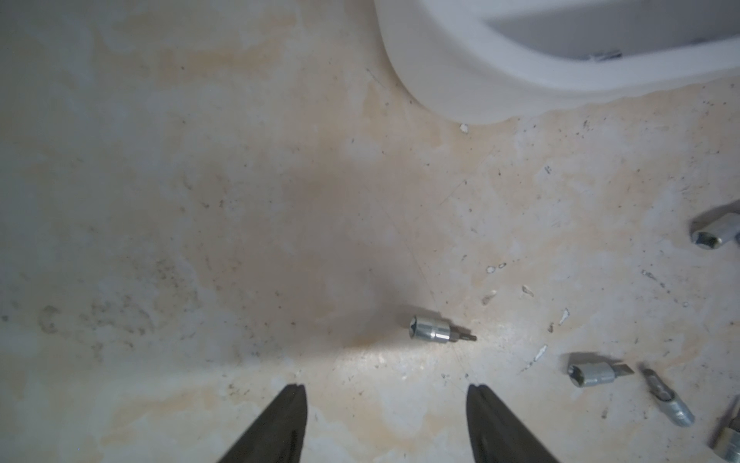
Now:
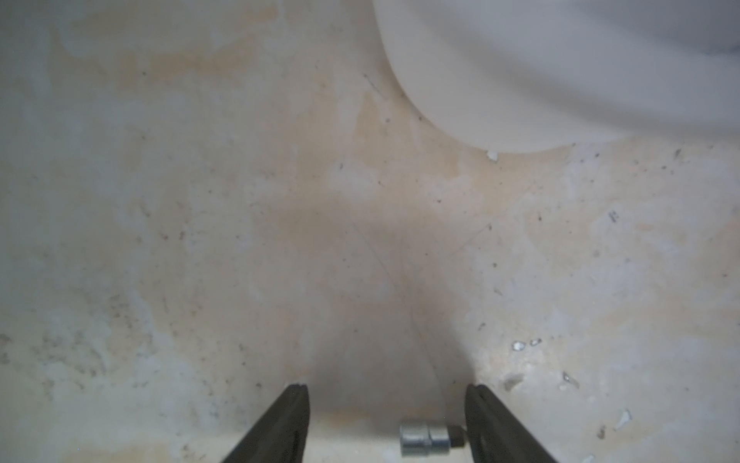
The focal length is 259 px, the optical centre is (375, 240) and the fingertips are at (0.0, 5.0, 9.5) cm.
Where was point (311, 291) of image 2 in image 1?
[334, 241]
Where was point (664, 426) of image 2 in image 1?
[590, 317]
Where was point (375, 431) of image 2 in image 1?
[389, 349]
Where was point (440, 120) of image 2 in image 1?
[426, 99]
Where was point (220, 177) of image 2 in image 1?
[253, 153]
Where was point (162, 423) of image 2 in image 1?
[208, 368]
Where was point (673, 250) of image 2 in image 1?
[587, 191]
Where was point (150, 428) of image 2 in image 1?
[197, 374]
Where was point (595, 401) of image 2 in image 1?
[545, 305]
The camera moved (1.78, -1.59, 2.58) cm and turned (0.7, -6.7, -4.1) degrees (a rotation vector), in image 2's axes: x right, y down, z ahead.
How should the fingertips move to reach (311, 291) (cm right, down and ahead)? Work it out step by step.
Same point in image 1: (334, 241)
Lens distortion: small
With the camera's turn undone = (334, 241) rotated by (-0.7, 6.7, 4.1) degrees = (365, 242)
Shift in x = 365 − 311 = 54 px
Pixels from centre = 365 − 375 = -10 px
Depth = (focal length × move right − pixels from centre × move ahead) / shift = (259 × 1.78 − (-10) × 2.58) / 54 = (461.02 − (-25.8)) / 54 = 486.82 / 54 = 9.0 cm
Right of the camera = (x − centre x) × depth / focal length = (311 − 375) × 9.0 / 259 = -2.2 cm
Down from the camera = (y − centre y) × depth / focal length = (291 − 240) × 9.0 / 259 = 1.8 cm
From the fingertips = (right, down, depth) − fingertips = (-2.2, 1.8, 9.0) − (0.0, 5.0, 9.5) = (-2.2, -3.2, -0.5) cm
Is that point where the fingertips would close? no
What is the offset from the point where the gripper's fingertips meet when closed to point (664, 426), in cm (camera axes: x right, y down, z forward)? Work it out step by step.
Same point in image 1: (590, 317)
Lens distortion: small
With the camera's turn undone = (590, 317) rotated by (-0.7, 6.7, 4.1) degrees = (641, 348)
Shift in y = 348 − 426 = -78 px
Pixels from centre = 348 − 240 = 108 px
Depth = (focal length × move down − pixels from centre × move ahead) / shift = (259 × (-1.59) − 108 × 2.58) / (-78) = (-411.81 − 278.64) / (-78) = -690.45 / (-78) = 8.9 cm
Right of the camera ≈ 10.0 cm
Down from the camera ≈ 6.0 cm
From the fingertips = (right, down, depth) − fingertips = (10.0, 6.0, 8.9) − (0.0, 5.0, 9.5) = (10.0, 1.0, -0.6) cm
Is that point where the fingertips would close? no
